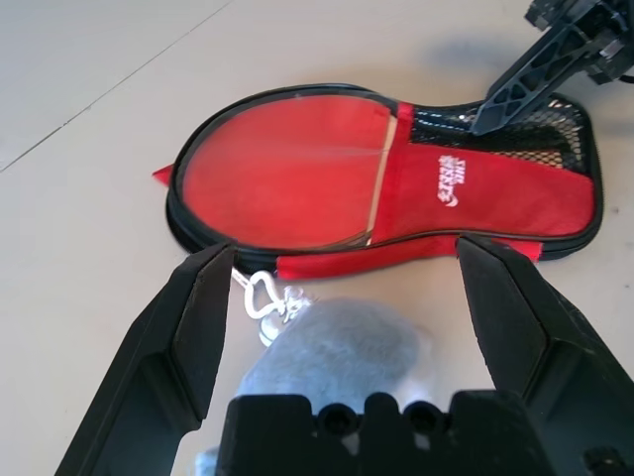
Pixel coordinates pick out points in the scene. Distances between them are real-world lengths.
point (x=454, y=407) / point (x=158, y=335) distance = 5.7 cm.
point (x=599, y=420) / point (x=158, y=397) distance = 8.3 cm.
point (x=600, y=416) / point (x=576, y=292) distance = 17.1 cm.
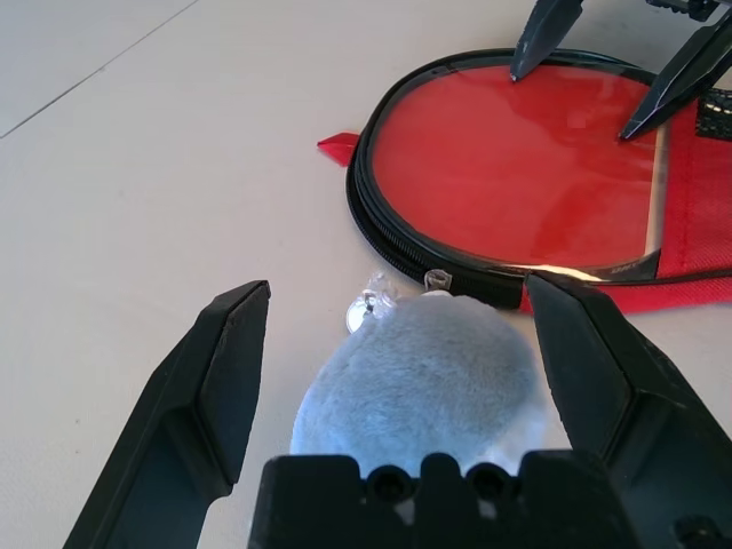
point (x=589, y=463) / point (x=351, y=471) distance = 3.3 cm.
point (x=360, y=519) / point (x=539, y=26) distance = 30.1 cm.
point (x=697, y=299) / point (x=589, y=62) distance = 17.2 cm.
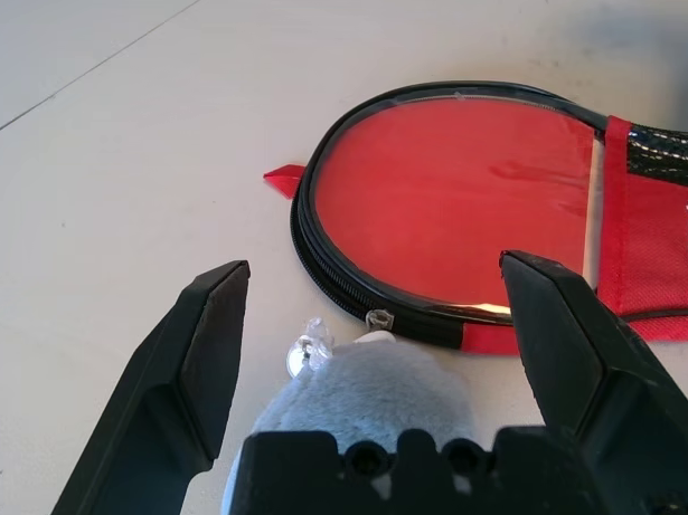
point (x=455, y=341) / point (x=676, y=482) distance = 13.9 cm.
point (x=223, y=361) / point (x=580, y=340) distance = 7.6 cm.
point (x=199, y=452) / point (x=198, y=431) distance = 0.6 cm.
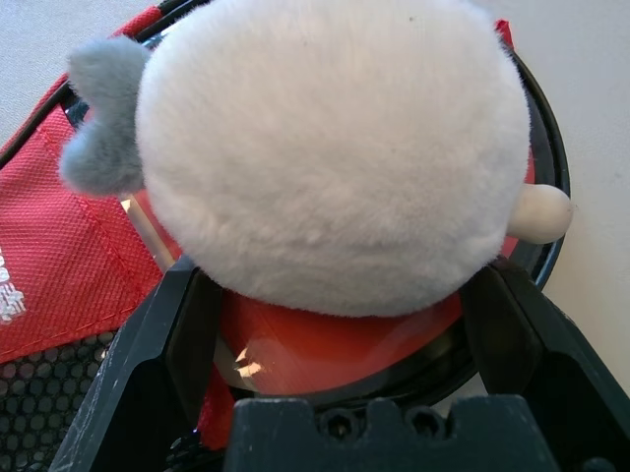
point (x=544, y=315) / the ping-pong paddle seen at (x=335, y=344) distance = 5.2 cm.
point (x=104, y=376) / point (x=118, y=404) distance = 0.8 cm.
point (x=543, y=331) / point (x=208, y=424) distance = 8.1 cm.
